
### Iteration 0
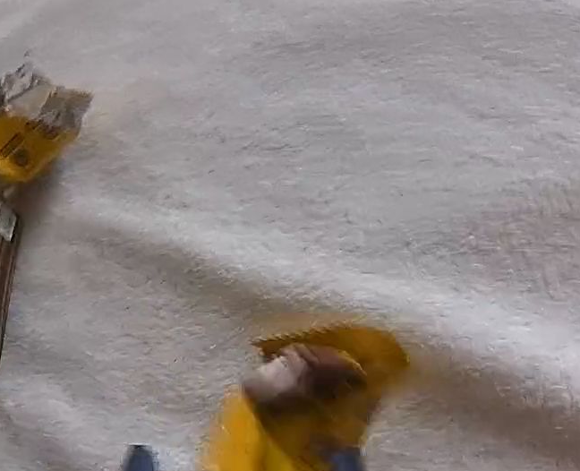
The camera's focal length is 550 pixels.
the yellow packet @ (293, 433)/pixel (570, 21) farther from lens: pixel (570, 21)

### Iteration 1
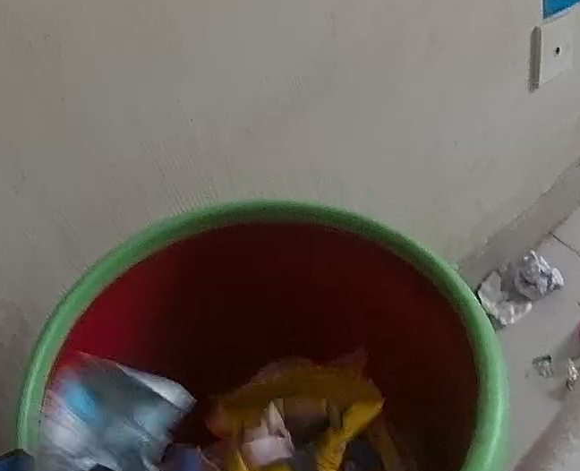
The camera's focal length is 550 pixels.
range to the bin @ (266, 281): 35 cm
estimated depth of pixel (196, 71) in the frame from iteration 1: 37 cm
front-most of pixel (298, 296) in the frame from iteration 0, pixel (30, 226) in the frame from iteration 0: pixel (298, 296) in the frame from iteration 0
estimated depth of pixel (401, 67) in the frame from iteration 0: 20 cm
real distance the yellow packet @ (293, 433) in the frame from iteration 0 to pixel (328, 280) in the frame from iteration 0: 6 cm
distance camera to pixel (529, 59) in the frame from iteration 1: 60 cm
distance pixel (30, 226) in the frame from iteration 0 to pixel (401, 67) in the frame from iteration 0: 16 cm
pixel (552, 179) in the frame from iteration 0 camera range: 16 cm
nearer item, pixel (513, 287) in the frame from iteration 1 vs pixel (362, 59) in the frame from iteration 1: pixel (362, 59) in the frame from iteration 1
